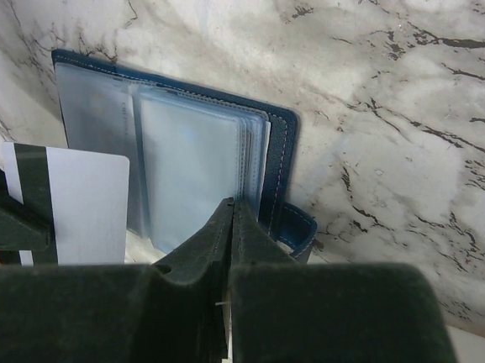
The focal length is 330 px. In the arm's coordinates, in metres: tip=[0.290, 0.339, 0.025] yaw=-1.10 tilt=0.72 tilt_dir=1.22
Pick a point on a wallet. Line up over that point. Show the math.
Wallet: at (200, 144)
Where the gripper would land: (249, 196)
Gap right in the picture ≈ -0.018 m
Gap up in the picture ≈ 0.027 m
Picture right, in the arm's axes = (cos(yaw), sin(yaw)) = (cos(-1.10), sin(-1.10)) = (0.454, -0.891)
Picture up, in the arm's axes = (-sin(yaw), cos(yaw)) = (0.891, 0.454)
Move = gap right * picture right + gap up * picture up = -0.018 * (0.454, -0.891) + 0.027 * (0.891, 0.454) = (0.016, 0.028) m
Goal = tip + move = (0.290, 0.339) + (0.016, 0.028) = (0.306, 0.367) m
Length of the move = sqrt(0.016^2 + 0.028^2) = 0.032 m
Lined up before the move (within 0.02 m)? 0.032 >= 0.02, so no
